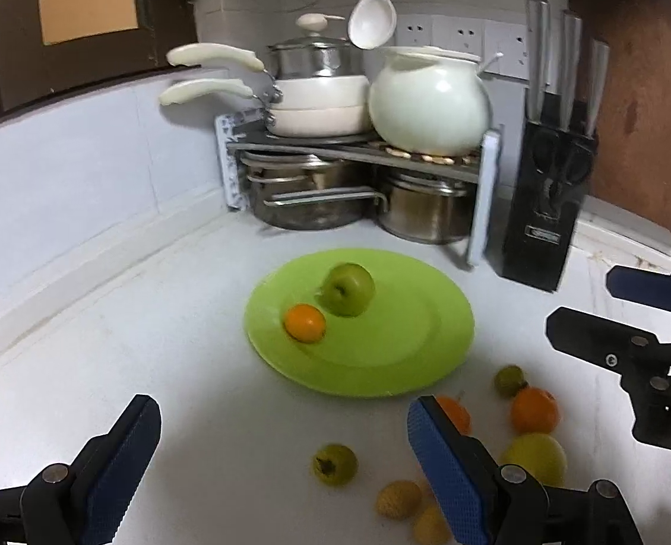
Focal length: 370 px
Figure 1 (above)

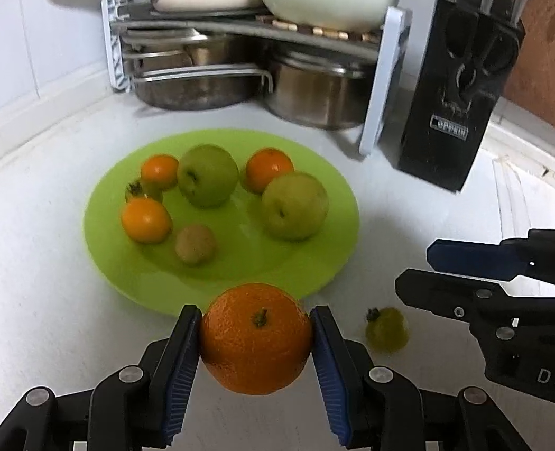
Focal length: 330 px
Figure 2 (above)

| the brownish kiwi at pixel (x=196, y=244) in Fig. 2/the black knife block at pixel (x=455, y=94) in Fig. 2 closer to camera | The brownish kiwi |
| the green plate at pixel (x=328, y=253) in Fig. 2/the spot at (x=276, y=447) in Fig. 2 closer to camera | The spot at (x=276, y=447) in Fig. 2 |
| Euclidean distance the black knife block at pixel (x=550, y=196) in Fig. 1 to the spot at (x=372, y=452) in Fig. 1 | 33.4 cm |
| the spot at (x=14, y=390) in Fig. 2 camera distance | 13.6 cm |
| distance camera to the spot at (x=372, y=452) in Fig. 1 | 23.9 cm |
